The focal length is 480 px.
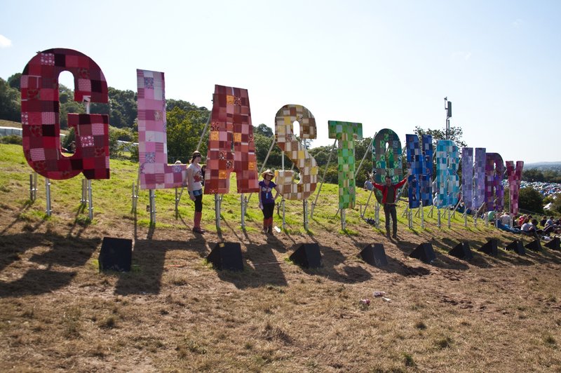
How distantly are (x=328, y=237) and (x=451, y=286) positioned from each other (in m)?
4.47

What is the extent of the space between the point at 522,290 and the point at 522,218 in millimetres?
16139

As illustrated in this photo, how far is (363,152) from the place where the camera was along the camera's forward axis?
5553cm

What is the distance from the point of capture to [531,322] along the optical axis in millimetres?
8602

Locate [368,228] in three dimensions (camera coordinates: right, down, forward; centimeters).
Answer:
(311, 150, 1681)

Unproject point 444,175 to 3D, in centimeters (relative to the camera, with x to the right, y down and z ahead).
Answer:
(674, -45, 1956)

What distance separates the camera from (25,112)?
10.1 meters

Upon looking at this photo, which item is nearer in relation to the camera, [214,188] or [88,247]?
[88,247]

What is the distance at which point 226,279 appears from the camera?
29.4 ft

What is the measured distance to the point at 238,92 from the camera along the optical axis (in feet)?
42.8

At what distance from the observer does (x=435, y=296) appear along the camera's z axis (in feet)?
32.0

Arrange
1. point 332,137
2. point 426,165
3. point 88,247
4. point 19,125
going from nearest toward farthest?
point 88,247, point 332,137, point 426,165, point 19,125

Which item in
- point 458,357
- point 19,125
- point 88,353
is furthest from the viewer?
point 19,125

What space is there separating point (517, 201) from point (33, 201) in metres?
22.2

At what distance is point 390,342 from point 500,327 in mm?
2510

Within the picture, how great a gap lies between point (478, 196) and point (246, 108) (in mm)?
13229

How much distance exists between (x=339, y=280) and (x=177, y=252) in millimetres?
3513

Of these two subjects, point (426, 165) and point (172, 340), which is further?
point (426, 165)

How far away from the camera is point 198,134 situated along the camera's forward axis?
1481 inches

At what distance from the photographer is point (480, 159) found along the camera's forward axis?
852 inches

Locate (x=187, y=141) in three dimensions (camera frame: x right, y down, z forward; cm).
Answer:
(-703, -342, 3600)

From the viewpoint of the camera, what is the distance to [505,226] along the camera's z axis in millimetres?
23953

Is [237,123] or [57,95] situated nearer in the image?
[57,95]
